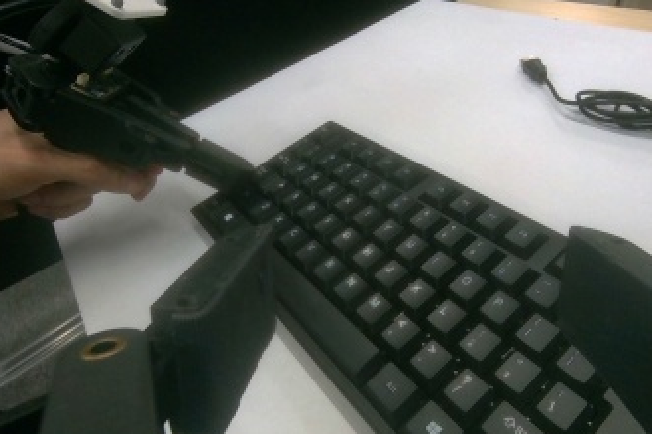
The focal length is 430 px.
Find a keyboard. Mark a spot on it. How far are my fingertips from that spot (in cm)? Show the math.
Where the fingertips would meet: pixel (412, 247), depth: about 11.2 cm
Keyboard: pixel (417, 270), depth: about 21.7 cm
Forward = object depth - fingertip depth = 21.7 - 11.2 = 10.5 cm
Right of the fingertips: about 1.1 cm
Down from the fingertips: about 1.8 cm
Total distance = sqrt(forward^2 + right^2 + down^2) = sqrt(10.5^2 + 1.1^2 + 1.8^2) = 10.7 cm
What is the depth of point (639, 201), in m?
0.244
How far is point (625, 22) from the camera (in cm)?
44.3
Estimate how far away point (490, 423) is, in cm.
15.5
